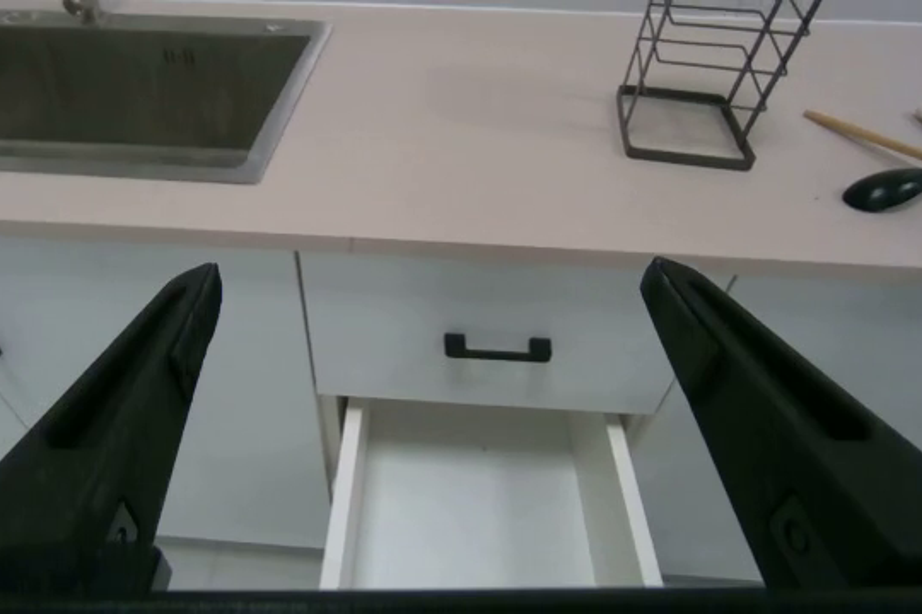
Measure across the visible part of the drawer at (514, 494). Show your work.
Physical size ≈ 32.5 cm
Edges: (333, 494), (639, 494)
Apparent size = 639 − 333 = 306 px
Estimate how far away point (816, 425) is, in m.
0.083
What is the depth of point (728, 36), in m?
0.848
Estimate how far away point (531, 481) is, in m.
0.748
